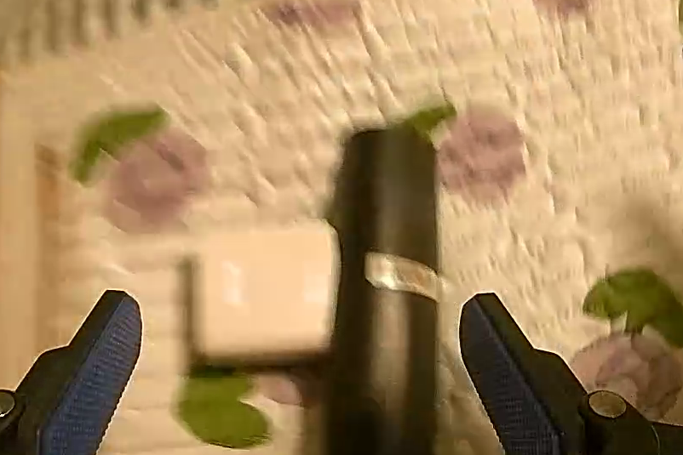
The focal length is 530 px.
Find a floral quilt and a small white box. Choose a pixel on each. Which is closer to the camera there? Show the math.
Floral quilt: at (574, 194), depth: about 20.2 cm
Small white box: at (263, 292), depth: about 17.9 cm
Comparison: 17.9 < 20.2
Closer: small white box
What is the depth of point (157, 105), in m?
0.231
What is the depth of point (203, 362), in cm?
18.1
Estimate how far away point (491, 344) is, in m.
0.094
